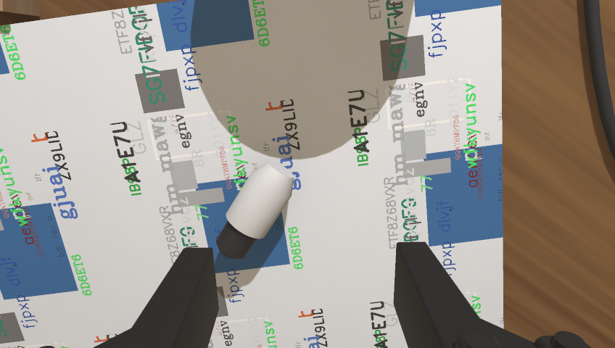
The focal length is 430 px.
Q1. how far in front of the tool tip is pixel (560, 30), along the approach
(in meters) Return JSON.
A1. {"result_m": 0.086}

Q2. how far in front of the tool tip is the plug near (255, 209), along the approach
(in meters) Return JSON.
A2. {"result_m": 0.047}

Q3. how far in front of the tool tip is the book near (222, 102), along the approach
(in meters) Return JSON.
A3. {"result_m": 0.067}

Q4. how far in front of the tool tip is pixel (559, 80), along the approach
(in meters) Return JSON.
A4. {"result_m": 0.085}

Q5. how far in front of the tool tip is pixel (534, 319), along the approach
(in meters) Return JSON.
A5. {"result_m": 0.079}

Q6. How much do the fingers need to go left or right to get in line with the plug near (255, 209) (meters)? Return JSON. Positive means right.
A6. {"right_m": -0.018}

